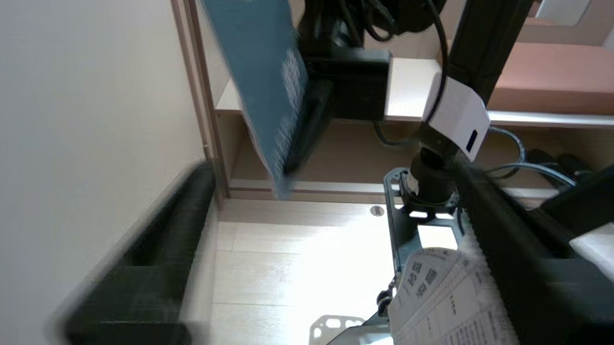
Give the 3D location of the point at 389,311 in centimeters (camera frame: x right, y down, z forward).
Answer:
(12.9, 21.6, 50.3)

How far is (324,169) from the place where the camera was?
1.396 m

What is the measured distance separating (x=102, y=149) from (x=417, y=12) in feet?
1.592

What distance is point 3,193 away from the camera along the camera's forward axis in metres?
0.332

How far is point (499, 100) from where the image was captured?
1.094 metres

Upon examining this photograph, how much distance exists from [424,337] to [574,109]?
1152mm

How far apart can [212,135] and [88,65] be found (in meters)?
0.629

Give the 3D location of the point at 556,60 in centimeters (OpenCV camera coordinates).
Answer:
(95.3, -42.6, 124.2)

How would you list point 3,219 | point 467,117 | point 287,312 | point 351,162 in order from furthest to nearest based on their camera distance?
point 351,162, point 287,312, point 467,117, point 3,219

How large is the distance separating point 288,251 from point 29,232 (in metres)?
0.859

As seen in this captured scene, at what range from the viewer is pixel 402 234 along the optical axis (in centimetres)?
58.0

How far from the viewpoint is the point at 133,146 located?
613 millimetres

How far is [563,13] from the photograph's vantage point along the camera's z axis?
4.298 feet

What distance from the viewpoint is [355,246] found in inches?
46.46

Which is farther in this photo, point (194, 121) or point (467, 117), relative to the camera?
point (194, 121)

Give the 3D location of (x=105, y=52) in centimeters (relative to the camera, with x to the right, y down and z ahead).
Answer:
(-32.7, -19.5, 53.3)

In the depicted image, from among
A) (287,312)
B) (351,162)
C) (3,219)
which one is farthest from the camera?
(351,162)

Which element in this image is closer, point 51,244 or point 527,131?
point 51,244

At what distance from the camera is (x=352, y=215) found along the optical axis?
4.215 feet

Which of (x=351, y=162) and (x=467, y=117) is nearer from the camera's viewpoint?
(x=467, y=117)

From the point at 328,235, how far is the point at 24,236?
3.127ft

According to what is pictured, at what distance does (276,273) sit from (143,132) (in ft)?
2.108

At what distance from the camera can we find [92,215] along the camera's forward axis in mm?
477
